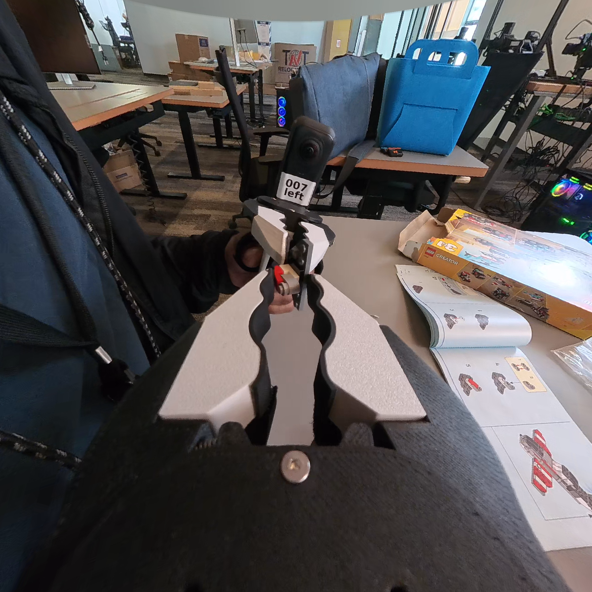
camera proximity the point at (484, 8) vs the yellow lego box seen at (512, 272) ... yellow lego box seen at (512, 272)
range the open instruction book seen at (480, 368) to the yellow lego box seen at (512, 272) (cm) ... 18.8
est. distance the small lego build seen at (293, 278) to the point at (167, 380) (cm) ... 9.4
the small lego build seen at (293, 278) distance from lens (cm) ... 15.2
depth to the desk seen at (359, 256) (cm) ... 48.4
